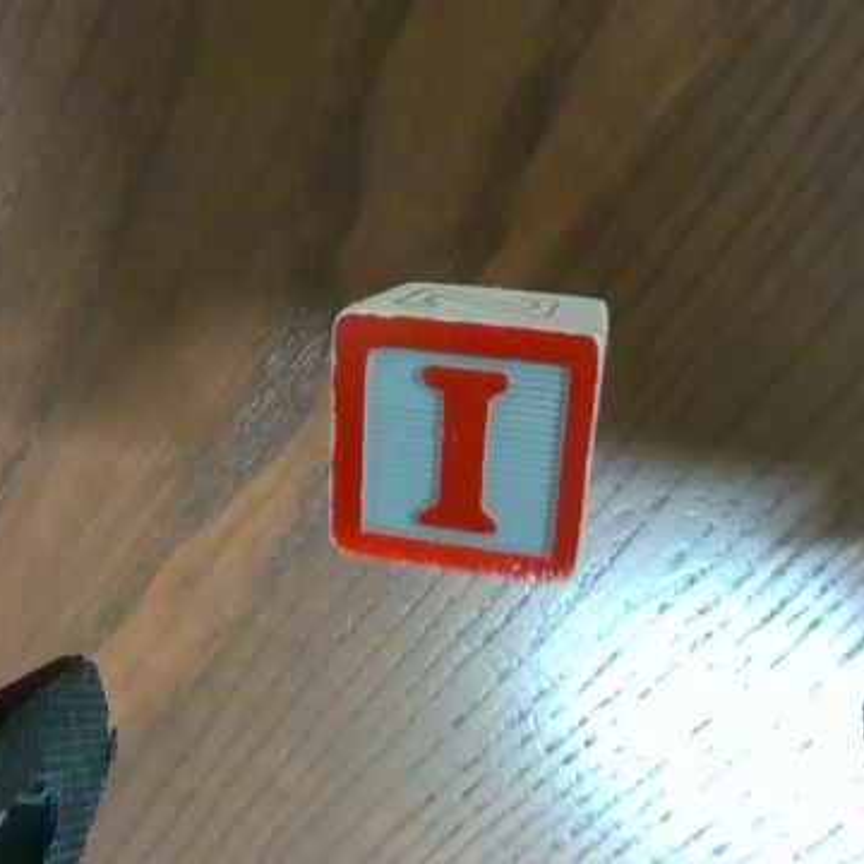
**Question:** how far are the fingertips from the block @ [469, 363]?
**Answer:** 4.3 centimetres

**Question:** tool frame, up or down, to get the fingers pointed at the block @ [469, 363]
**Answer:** up

